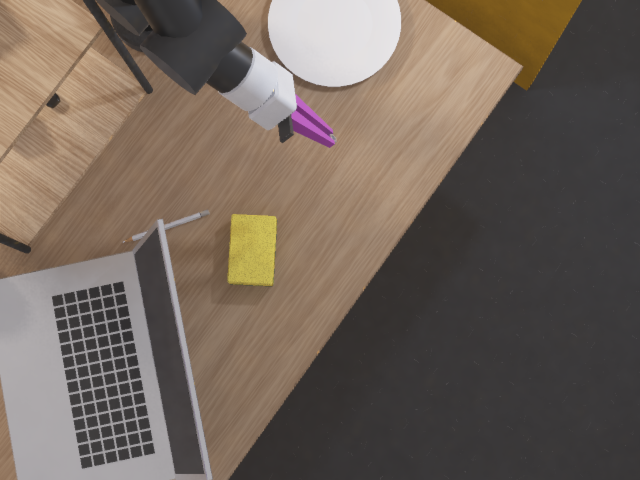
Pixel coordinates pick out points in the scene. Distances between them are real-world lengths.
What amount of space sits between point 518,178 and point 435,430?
55.8cm

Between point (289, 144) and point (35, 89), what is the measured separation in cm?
43.8

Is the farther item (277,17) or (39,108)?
(277,17)

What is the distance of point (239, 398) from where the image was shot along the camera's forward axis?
162.6 cm

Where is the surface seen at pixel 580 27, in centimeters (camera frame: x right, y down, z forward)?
(56.3, -45.9, 233.1)

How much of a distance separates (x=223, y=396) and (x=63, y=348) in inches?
9.95

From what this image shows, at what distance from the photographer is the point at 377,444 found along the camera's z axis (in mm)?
2222

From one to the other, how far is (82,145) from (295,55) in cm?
35.9

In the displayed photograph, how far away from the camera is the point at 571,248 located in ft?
7.436

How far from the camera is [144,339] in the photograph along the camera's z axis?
1.630 metres

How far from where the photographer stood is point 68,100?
1.684 meters

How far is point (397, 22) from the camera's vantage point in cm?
168.5

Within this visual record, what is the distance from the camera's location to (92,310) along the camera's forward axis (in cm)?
163.7

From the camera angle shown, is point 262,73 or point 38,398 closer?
point 262,73

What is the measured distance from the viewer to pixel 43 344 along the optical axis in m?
1.633

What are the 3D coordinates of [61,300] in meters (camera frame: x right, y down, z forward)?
(-0.393, 0.092, 1.640)
